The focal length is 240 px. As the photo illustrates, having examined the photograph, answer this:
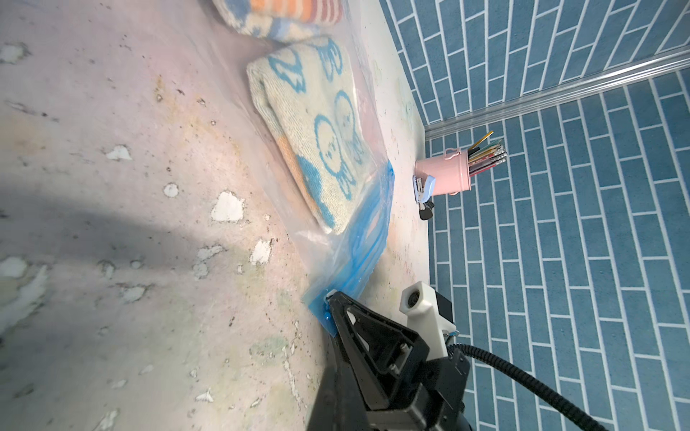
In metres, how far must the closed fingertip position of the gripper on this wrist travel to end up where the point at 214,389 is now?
0.080

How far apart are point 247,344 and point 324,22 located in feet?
0.924

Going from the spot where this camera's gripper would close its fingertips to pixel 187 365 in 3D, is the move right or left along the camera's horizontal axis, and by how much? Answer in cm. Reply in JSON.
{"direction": "left", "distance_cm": 7.4}

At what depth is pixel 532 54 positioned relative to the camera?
55.5cm

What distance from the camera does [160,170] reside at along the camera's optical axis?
0.116 metres

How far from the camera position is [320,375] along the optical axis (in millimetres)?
209

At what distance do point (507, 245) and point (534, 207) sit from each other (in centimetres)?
11.0

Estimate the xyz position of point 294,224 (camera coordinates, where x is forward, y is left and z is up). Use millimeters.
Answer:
(194, 35, 5)

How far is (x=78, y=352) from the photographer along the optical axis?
8.8cm

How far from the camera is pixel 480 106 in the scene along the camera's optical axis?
28.13 inches

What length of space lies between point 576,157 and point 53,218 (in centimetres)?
88.2

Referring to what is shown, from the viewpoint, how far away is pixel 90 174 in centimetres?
9.5

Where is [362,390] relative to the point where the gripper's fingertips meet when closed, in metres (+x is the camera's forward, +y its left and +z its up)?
(0.078, -0.018, -0.056)

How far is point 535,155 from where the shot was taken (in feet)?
2.126

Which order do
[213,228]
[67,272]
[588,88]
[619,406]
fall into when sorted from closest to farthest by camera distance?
1. [67,272]
2. [213,228]
3. [619,406]
4. [588,88]

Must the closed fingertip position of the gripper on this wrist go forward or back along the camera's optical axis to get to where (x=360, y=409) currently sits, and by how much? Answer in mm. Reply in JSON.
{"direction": "back", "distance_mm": 25}

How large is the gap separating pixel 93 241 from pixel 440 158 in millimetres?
601

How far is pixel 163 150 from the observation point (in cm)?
11.7

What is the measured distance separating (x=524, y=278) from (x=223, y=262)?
2.339ft

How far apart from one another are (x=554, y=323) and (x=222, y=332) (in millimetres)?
720

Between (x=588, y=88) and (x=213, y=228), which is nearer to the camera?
(x=213, y=228)

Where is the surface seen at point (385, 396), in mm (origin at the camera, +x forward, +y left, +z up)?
(163, -32, -104)

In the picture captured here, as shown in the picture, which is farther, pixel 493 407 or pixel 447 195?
pixel 447 195

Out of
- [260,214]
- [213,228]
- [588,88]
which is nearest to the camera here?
[213,228]

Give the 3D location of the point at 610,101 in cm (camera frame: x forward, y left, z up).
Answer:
(58.9, -66.3, 29.5)

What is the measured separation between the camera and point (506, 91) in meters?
0.657

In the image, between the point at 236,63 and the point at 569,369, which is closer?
the point at 236,63
